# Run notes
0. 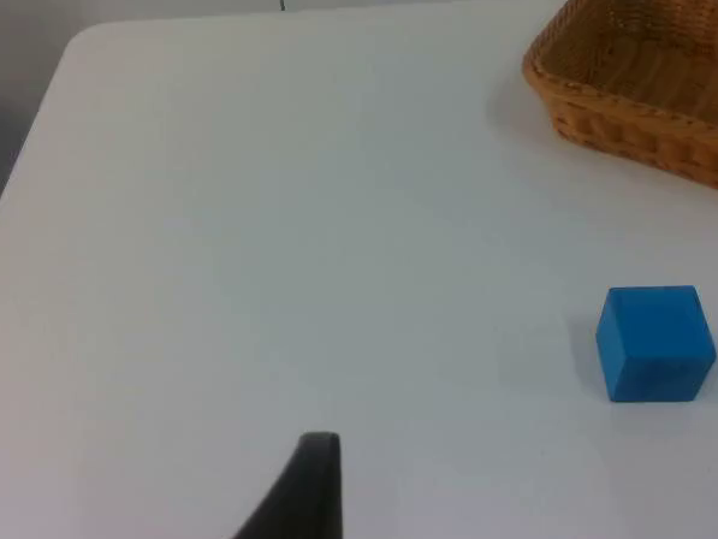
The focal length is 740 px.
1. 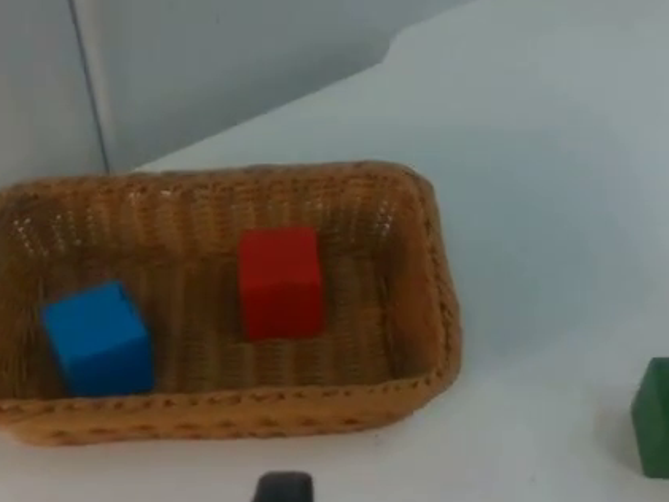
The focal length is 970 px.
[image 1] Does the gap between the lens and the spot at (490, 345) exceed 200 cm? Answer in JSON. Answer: {"estimate": false}
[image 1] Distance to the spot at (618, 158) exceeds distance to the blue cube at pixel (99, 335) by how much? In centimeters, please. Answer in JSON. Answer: {"estimate_cm": 21.5}
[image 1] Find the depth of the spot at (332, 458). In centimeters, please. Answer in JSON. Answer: {"estimate_cm": 56.4}
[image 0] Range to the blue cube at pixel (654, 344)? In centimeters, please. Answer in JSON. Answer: {"estimate_cm": 40.7}
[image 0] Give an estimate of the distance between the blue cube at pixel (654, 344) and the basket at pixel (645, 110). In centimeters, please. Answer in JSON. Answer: {"estimate_cm": 18.9}
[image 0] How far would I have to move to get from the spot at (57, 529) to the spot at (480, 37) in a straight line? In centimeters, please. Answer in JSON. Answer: {"estimate_cm": 54.1}
